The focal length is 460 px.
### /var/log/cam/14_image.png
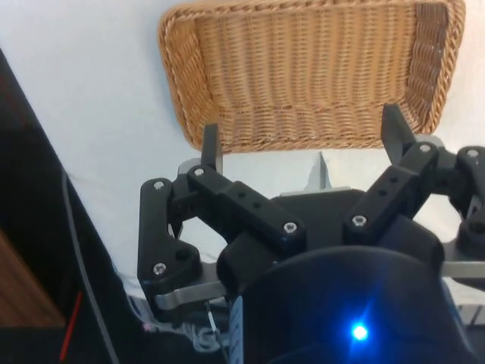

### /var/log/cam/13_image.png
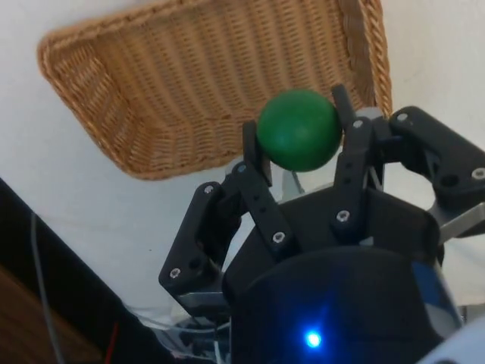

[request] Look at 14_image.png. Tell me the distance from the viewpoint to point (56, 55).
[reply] Its depth is about 551 mm.
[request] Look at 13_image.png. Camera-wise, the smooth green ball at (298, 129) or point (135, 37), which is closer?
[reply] The smooth green ball at (298, 129) is nearer the lens.
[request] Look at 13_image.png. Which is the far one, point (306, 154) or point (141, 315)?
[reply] Point (141, 315) is the more distant one.
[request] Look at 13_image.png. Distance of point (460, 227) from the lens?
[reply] Roughly 145 mm.
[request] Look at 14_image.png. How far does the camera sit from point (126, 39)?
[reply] It's roughly 533 mm from the lens.
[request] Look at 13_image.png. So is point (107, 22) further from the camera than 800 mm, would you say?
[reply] No
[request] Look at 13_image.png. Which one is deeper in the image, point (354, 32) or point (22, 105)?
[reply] Point (22, 105) is deeper.
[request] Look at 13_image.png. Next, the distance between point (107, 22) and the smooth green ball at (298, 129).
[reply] Estimated: 261 mm.
